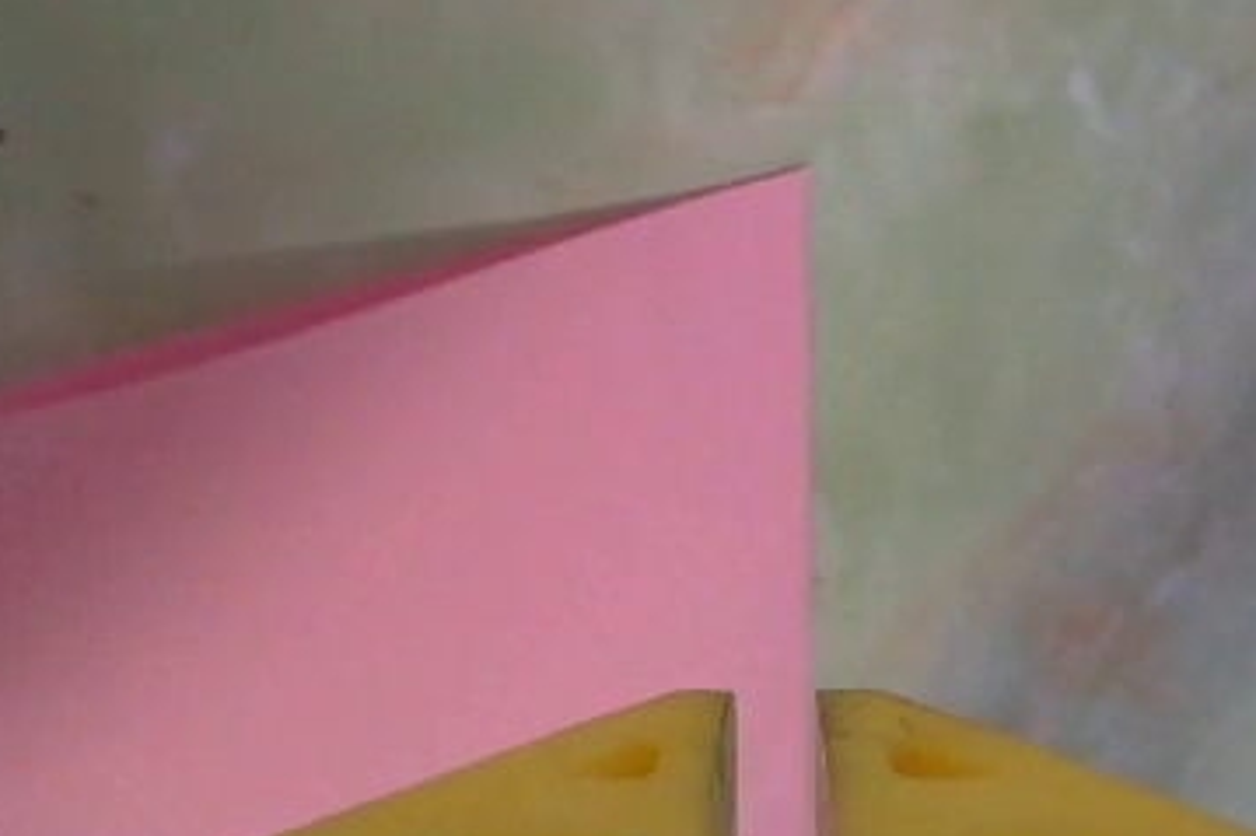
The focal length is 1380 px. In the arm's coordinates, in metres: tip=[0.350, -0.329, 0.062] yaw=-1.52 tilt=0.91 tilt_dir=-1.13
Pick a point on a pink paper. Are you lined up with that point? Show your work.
Pink paper: pixel (236, 582)
Going straight down, the gripper lands at: (386, 495)
Offset right in the picture ≈ -0.014 m
Offset up in the picture ≈ -0.003 m
Picture right, in the arm's axes = (cos(yaw), sin(yaw)) = (cos(-1.52), sin(-1.52)) = (0.051, -0.999)
Picture up, in the arm's axes = (-sin(yaw), cos(yaw)) = (0.999, 0.051)
Move = offset right × picture right + offset up × picture up = -0.014 × (0.051, -0.999) + (-0.003) × (0.999, 0.051) = (-0.004, 0.014) m
New position = tip + move = (0.350, -0.329) + (-0.004, 0.014) = (0.346, -0.315) m
Length of the move = √((-0.004)² + 0.014²) = 0.015 m
Lined up (within 0.02 m)? 0.015 < 0.02, so yes
